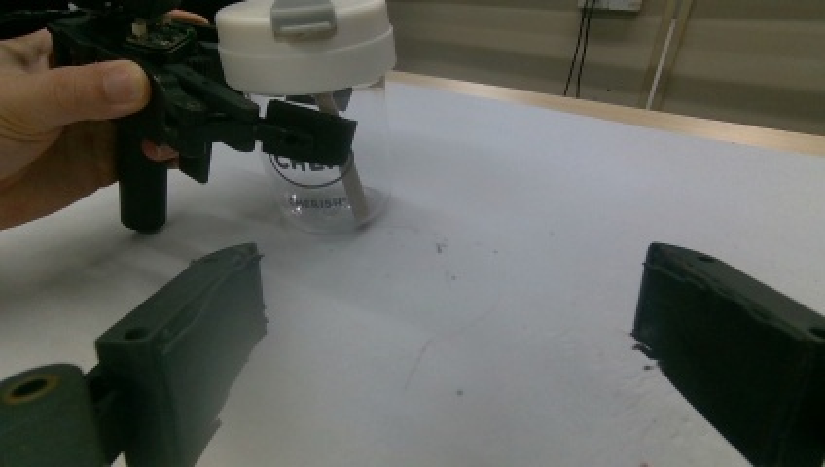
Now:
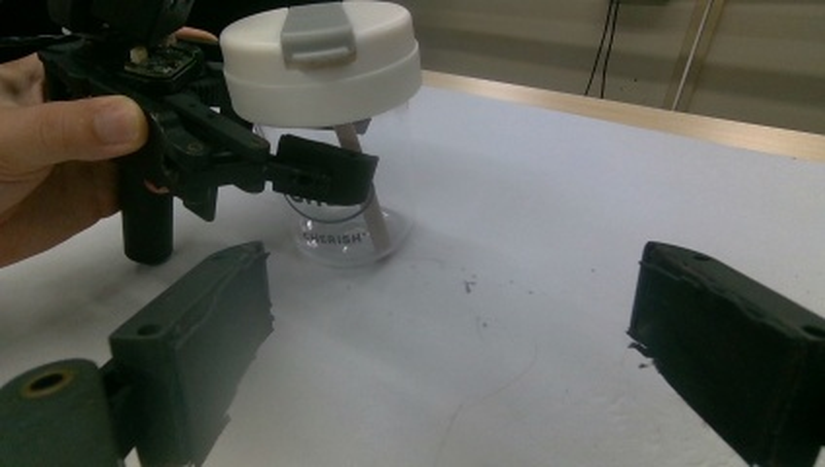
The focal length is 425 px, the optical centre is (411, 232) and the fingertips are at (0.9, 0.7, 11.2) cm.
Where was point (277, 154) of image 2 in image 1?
[265, 117]
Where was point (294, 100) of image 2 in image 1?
[282, 69]
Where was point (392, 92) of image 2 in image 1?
[368, 65]
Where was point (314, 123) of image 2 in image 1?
[299, 92]
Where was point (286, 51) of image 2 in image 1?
[276, 25]
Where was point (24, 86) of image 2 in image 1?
[32, 58]
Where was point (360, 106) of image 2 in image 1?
[340, 75]
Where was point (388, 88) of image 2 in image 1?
[365, 61]
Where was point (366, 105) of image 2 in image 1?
[346, 76]
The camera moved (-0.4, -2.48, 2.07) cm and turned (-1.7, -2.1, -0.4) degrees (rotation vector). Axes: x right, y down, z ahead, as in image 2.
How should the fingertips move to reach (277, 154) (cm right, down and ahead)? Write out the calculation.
Same point in image 1: (265, 117)
Lens distortion: small
Without the rotation = (265, 117) rotated by (1.7, 2.1, 0.4) degrees = (282, 104)
Disparity in y = 104 - 154 = -50 px
Pixels from centre = 104 - 232 = -128 px
Depth = (focal length × move down - pixels from centre × move ahead) / disparity = (425 × (-2.48) - (-128) × 2.07) / (-50) = (-1054 - (-264.96)) / (-50) = -789.04 / (-50) = 15.8 cm
Right of the camera = (x - centre x) × depth / focal length = (277 - 411) × 15.8 / 425 = -5.0 cm
Down from the camera = (y - centre y) × depth / focal length = (154 - 232) × 15.8 / 425 = -2.9 cm
Offset = (right, down, depth) - fingertips = (-5.0, -2.9, 15.8) - (0.9, 0.7, 11.2) = (-5.9, -3.6, 4.6) cm
Would the fingertips close on that exact spot? no
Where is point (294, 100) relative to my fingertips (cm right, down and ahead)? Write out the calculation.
Same point in image 1: (282, 69)
Lens distortion: small
Without the rotation = (282, 69) rotated by (1.7, 2.1, 0.4) degrees = (299, 55)
Disparity in y = 55 - 100 = -45 px
Pixels from centre = 55 - 232 = -177 px
Depth = (focal length × move down - pixels from centre × move ahead) / disparity = (425 × (-2.48) - (-177) × 2.07) / (-45) = (-1054 - (-366.39)) / (-45) = -687.61 / (-45) = 15.3 cm
Right of the camera = (x - centre x) × depth / focal length = (294 - 411) × 15.3 / 425 = -4.2 cm
Down from the camera = (y - centre y) × depth / focal length = (100 - 232) × 15.3 / 425 = -4.8 cm
Offset = (right, down, depth) - fingertips = (-4.2, -4.8, 15.3) - (0.9, 0.7, 11.2) = (-5.1, -5.5, 4.1) cm
Would the fingertips close on that exact spot? no
